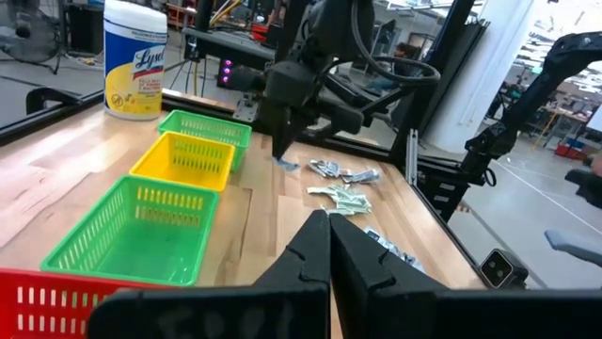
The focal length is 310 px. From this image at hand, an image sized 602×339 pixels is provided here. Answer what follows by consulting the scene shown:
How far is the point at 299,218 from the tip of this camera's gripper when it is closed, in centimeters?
41.8

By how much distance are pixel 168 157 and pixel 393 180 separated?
1.756 feet

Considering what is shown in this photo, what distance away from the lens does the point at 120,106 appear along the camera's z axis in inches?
25.67

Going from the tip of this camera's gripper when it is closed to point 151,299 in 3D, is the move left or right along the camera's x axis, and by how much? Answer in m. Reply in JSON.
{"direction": "left", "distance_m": 0.028}

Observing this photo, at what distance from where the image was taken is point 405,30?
3.901m

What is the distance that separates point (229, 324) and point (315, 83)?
35.4cm

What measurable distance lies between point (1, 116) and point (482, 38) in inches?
184.38

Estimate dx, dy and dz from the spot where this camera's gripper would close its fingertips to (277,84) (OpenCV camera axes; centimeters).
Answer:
(-4.1, -12.6, 25.7)

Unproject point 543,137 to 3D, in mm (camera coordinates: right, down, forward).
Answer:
(3617, -526, 4547)

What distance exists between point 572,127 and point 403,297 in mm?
5824

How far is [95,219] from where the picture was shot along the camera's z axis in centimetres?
32.5

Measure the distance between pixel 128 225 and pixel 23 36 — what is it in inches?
169.89

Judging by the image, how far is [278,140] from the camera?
0.395 m

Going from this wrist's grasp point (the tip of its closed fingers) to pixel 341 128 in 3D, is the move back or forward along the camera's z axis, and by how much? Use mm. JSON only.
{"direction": "forward", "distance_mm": 273}

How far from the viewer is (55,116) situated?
577mm

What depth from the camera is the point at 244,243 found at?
0.437 meters

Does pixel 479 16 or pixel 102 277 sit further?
pixel 479 16

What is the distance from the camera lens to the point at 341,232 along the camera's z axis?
8.8cm

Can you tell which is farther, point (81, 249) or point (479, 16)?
point (479, 16)

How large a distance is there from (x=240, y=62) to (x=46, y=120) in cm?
71.4

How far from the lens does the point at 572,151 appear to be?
14.313 feet

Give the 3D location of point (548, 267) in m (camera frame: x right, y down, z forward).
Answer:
(1.815, 0.704, 2.228)

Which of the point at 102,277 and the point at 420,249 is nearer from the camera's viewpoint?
the point at 102,277

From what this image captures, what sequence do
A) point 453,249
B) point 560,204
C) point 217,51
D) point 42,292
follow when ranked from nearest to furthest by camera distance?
point 42,292 < point 453,249 < point 217,51 < point 560,204

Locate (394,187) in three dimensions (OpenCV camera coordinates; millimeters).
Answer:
(222, 37, 746)

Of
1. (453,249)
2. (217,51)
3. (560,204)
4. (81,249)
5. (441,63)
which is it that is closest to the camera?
(81,249)

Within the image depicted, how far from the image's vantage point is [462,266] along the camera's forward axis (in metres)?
0.523
